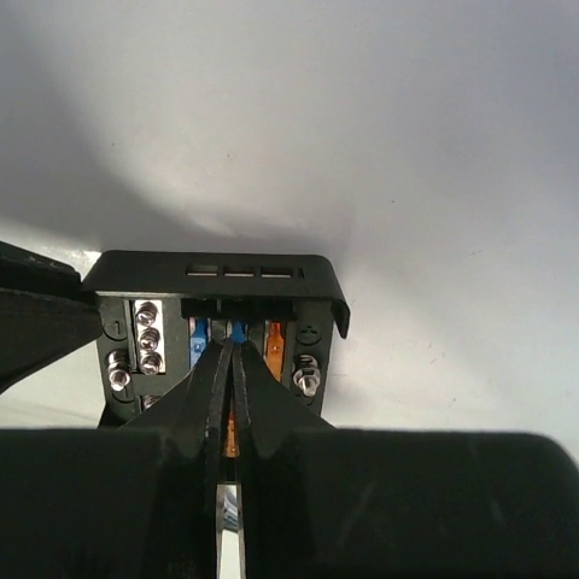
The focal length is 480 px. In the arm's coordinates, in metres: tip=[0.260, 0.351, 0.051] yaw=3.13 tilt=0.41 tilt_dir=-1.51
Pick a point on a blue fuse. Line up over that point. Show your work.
Blue fuse: pixel (238, 328)
Spot straight below the gripper: (223, 335)
Error right in the image: about 0.005 m
Error up in the image: about 0.003 m
Image right, in the arm's axes = (cos(yaw), sin(yaw)) = (cos(3.13), sin(3.13)) = (-1.000, 0.012)
Image up, in the arm's axes = (-sin(yaw), cos(yaw)) = (-0.012, -1.000)
Move = error right * image right + error up * image up = 0.005 * (-1.000, 0.012) + 0.003 * (-0.012, -1.000) = (-0.005, -0.003) m
Goal = tip + move = (0.260, 0.351) + (-0.005, -0.003) = (0.255, 0.348) m
Length of the move = sqrt((-0.005)^2 + (-0.003)^2) = 0.006 m
Already lined up (within 0.02 m)? 0.006 < 0.02, so yes
